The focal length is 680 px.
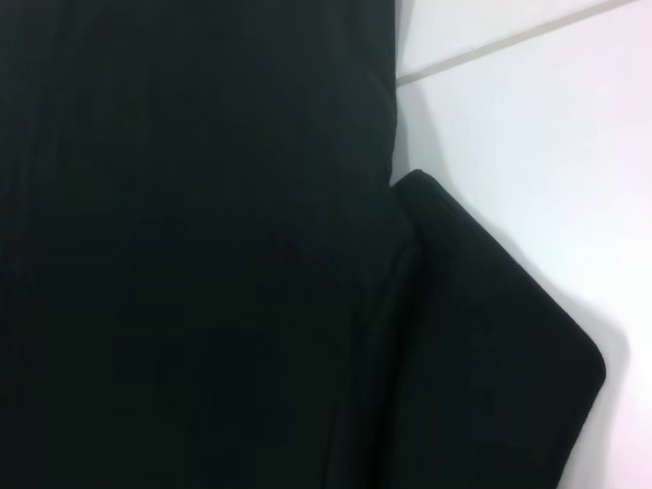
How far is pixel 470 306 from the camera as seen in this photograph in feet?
0.80

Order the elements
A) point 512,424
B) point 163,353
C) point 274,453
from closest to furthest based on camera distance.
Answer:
point 512,424, point 274,453, point 163,353

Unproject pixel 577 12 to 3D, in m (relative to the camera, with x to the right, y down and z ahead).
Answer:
(0.106, -0.097, 0.288)

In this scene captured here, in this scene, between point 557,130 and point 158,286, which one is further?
point 158,286

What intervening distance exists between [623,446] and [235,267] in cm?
17.4

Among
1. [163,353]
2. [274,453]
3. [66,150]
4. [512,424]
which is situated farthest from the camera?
[66,150]

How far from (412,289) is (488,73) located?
106 mm

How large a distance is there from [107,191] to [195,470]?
0.588 ft

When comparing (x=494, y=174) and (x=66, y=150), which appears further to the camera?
(x=66, y=150)

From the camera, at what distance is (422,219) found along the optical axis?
0.27 m

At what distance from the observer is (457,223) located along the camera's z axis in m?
0.26

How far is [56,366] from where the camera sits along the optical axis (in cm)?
33.2

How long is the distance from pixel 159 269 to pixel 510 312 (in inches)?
6.80

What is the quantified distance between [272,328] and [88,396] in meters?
0.10

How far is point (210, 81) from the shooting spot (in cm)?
38.7

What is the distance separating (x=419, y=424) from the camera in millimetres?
232

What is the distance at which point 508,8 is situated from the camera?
307 mm

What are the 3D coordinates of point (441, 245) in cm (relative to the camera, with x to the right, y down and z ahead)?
(4.4, 0.0, 25.8)

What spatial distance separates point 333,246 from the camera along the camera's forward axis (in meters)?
0.28

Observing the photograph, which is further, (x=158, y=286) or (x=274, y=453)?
(x=158, y=286)

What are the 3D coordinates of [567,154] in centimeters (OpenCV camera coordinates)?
(9.2, -3.4, 25.8)

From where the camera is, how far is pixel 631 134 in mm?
250
